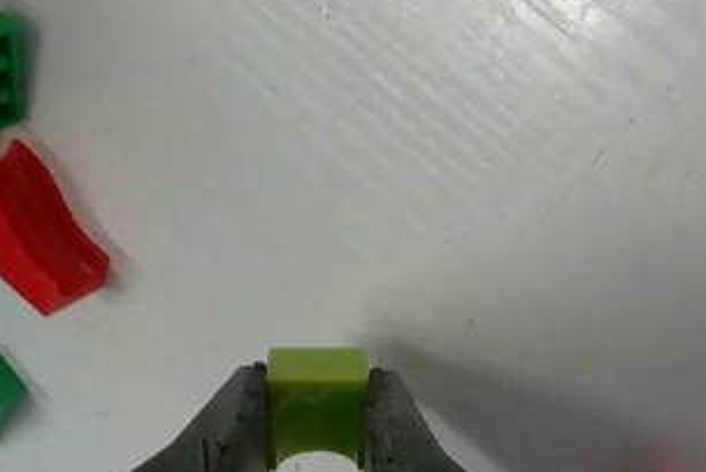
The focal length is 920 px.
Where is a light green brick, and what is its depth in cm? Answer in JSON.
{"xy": [314, 398], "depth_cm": 14.2}
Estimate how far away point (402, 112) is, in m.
0.139
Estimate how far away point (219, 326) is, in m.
0.181
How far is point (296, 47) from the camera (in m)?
0.145
